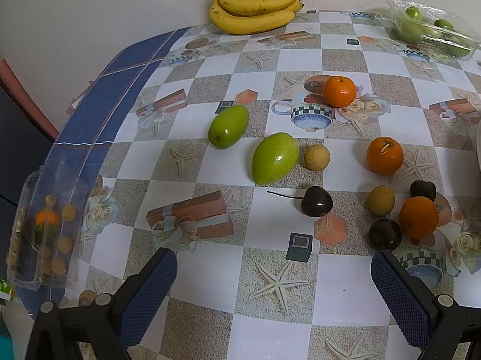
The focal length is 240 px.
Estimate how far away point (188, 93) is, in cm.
32.0
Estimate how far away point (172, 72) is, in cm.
36.0
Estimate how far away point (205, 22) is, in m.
0.461
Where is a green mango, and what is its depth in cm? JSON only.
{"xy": [228, 126], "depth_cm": 23.4}
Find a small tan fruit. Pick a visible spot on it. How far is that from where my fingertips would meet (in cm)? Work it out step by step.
Where the fingertips would meet: pixel (271, 242), depth ~ 13.1 cm
Small tan fruit: pixel (317, 156), depth ~ 21.3 cm
Forward = object depth - fingertip depth = 21.3 - 13.1 = 8.2 cm
Right of the fingertips ~ 4.2 cm
Down from the fingertips ~ -5.8 cm
Total distance = sqrt(forward**2 + right**2 + down**2) = sqrt(8.2**2 + 4.2**2 + (-5.8)**2) = 10.9 cm
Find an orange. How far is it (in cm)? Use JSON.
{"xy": [419, 216], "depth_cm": 16.0}
